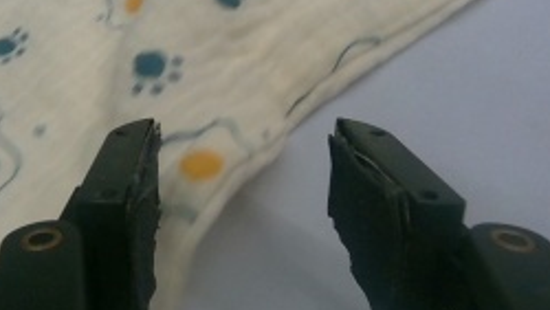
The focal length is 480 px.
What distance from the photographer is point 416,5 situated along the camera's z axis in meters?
0.18

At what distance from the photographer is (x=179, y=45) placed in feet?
0.52

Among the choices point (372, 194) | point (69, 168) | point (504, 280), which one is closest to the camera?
point (504, 280)

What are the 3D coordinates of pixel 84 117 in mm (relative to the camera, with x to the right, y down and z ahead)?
(-65, -13, 156)

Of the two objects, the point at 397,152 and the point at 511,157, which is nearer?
the point at 397,152

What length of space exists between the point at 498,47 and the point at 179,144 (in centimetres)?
11.4

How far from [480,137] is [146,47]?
0.11m

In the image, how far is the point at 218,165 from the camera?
0.407 feet

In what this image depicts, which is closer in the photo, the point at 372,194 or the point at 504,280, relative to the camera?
the point at 504,280

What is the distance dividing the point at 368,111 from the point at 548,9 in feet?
0.25

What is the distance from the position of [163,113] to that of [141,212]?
63 mm

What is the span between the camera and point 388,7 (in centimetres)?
17.8

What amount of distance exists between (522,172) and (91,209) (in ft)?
0.42

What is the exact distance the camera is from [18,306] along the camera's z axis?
5.2 centimetres

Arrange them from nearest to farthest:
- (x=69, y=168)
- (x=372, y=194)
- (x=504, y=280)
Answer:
(x=504, y=280)
(x=372, y=194)
(x=69, y=168)

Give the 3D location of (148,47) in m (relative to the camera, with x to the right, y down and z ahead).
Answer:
(-0.043, -0.037, 0.157)

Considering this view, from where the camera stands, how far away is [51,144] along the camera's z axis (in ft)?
0.50

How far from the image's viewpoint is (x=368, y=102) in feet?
0.53

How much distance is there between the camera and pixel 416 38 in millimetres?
172

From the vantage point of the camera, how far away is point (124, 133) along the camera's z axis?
0.309 ft

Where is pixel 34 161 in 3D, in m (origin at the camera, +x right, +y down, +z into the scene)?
(-0.079, 0.002, 0.148)

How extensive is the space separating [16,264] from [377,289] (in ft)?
0.19

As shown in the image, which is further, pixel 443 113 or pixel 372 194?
pixel 443 113
